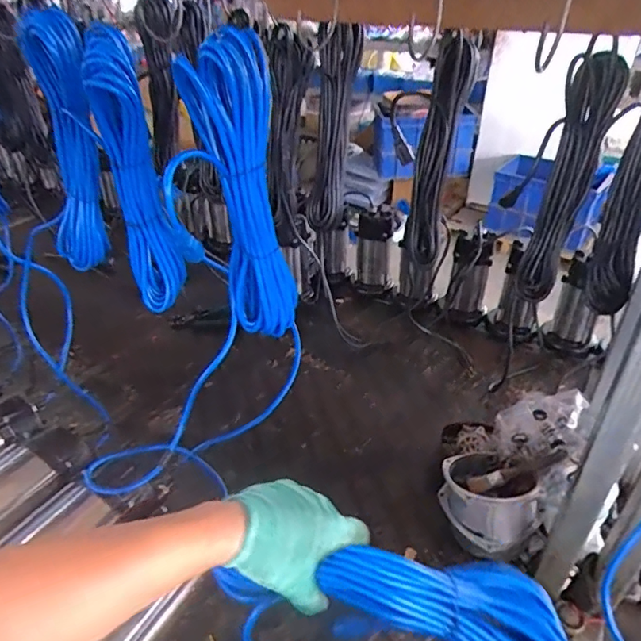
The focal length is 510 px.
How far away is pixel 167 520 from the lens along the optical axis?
1.447ft

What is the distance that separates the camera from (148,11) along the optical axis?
921 millimetres

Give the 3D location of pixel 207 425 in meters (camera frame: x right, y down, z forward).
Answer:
(-0.223, 0.207, 1.010)

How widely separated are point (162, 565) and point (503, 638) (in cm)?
33.6

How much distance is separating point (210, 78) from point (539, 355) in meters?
0.948

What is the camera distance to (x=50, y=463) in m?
0.759

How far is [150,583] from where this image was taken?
0.413 m

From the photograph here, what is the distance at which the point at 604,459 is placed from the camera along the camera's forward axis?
563mm

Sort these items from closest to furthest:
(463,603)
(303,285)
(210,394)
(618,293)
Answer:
(463,603) < (618,293) < (210,394) < (303,285)

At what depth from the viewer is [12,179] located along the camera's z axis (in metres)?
1.793

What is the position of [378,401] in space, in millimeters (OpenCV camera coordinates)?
(119, 168, 1056)

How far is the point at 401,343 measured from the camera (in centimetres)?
121.9

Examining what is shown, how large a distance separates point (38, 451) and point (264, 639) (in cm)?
42.7

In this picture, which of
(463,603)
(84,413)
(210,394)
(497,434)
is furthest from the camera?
(210,394)

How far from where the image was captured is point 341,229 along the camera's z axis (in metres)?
1.348

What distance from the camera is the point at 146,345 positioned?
1.192 m

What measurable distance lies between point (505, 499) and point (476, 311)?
62.2 cm

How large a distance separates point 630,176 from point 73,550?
75.2 centimetres

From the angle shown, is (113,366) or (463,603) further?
(113,366)

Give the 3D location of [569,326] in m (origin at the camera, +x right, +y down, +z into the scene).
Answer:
(0.559, 0.013, 1.152)

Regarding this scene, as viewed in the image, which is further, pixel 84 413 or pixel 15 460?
pixel 84 413

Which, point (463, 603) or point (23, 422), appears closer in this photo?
point (463, 603)

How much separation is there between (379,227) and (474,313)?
310 millimetres
